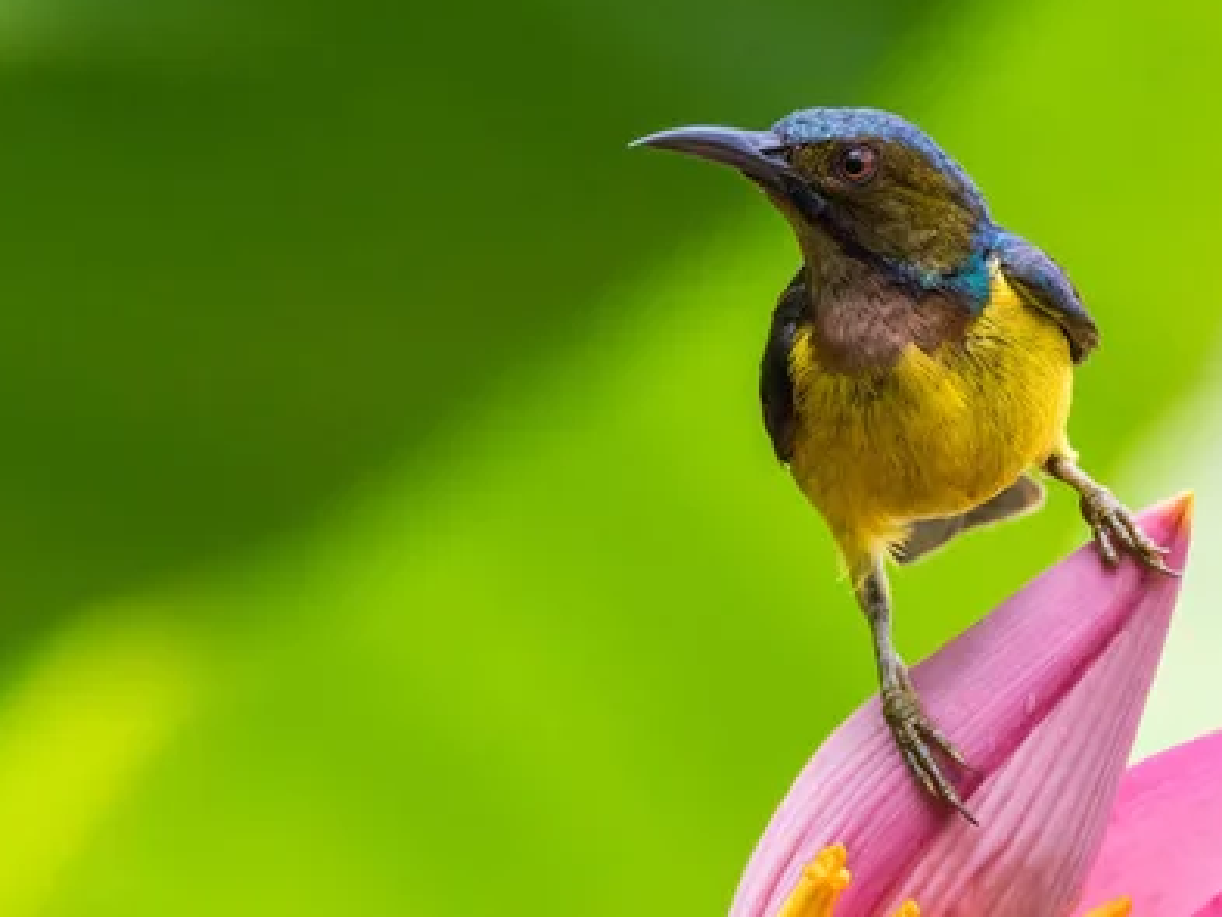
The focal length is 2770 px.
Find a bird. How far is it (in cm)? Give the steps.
Pixel: (912, 368)
Edges: (837, 107), (968, 815)
Size in the image = sqrt((968 - 837)^2 + (815 - 107)^2) = 720 px
Actual size: about 8.0 cm
Distance = focal length * actual size / size in the image = 2770 * 8.0 / 720 = 30.8 cm
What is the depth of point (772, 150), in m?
0.30
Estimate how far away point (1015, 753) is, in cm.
30.6
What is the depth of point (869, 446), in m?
0.31
